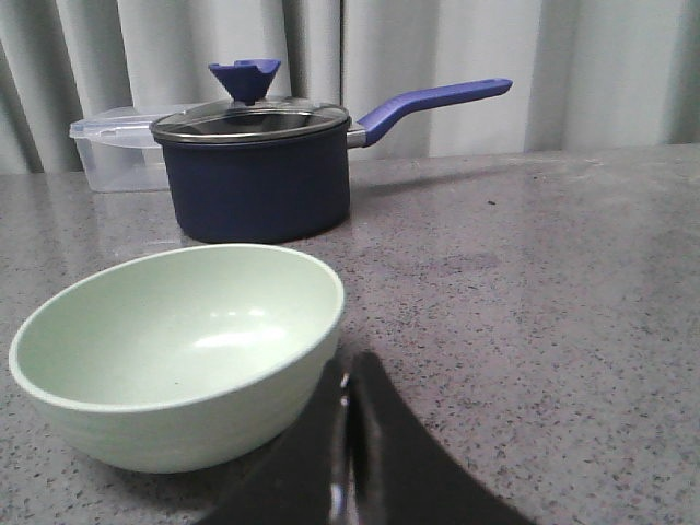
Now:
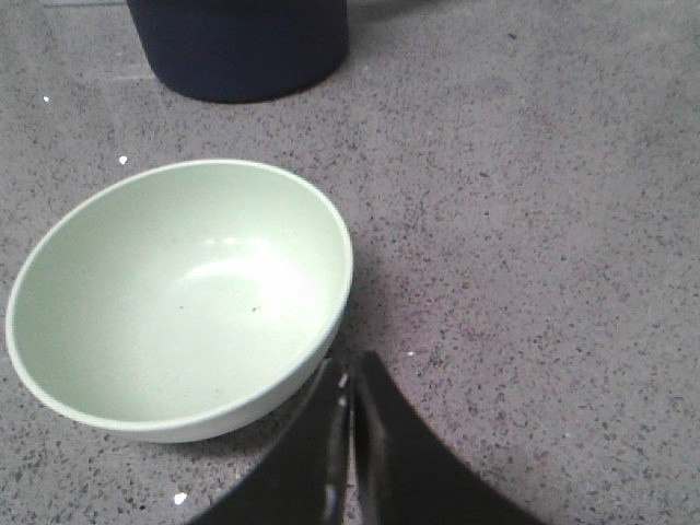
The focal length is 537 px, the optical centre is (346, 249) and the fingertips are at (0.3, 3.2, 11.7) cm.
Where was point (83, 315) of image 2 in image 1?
[80, 371]
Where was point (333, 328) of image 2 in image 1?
[327, 335]
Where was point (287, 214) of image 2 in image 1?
[288, 291]
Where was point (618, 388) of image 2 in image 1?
[624, 445]
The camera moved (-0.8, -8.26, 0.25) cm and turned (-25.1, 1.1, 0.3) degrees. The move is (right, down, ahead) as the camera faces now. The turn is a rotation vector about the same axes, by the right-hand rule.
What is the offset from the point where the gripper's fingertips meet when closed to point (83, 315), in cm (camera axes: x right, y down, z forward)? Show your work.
Match in image 1: (80, 371)
Lens distortion: small
Corrected for the turn = (80, 371) rotated by (25.1, -1.1, -0.3) degrees = (68, 133)
Parallax in y = 133 − 315 = -182 px
Pixels from centre = 133 − 249 = -116 px
Depth = (focal length × move down − pixels from centre × move ahead) ÷ parallax = (537 × (-8.26) − (-116) × 0.25) ÷ (-182) = (-4435.62 − (-29)) ÷ (-182) = -4406.62 ÷ (-182) = 24.2 cm
Right of the camera ≈ -11.7 cm
Down from the camera ≈ 2.9 cm
From the fingertips = (right, down, depth) − fingertips = (-11.7, 2.9, 24.2) − (0.3, 3.2, 11.7) = (-12.0, -0.3, 12.5) cm
Between the fingers? no
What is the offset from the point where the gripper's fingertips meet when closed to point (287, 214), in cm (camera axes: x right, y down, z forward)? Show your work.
Match in image 1: (288, 291)
Lens distortion: small
Corrected for the turn = (288, 291) rotated by (25.1, -1.1, -0.3) degrees = (273, 47)
Parallax in y = 47 − 214 = -167 px
Pixels from centre = 47 − 249 = -202 px
Depth = (focal length × move down − pixels from centre × move ahead) ÷ parallax = (537 × (-8.26) − (-202) × 0.25) ÷ (-167) = (-4435.62 − (-50.5)) ÷ (-167) = -4385.12 ÷ (-167) = 26.3 cm
Right of the camera = (x − centre x) × depth ÷ focal length = (287 − 346) × 26.3 ÷ 537 = -2.9 cm
Down from the camera = (y − centre y) × depth ÷ focal length = (214 − 249) × 26.3 ÷ 537 = -1.7 cm
From the fingertips = (right, down, depth) − fingertips = (-2.9, -1.7, 26.3) − (0.3, 3.2, 11.7) = (-3.2, -4.9, 14.6) cm
Between the fingers? no
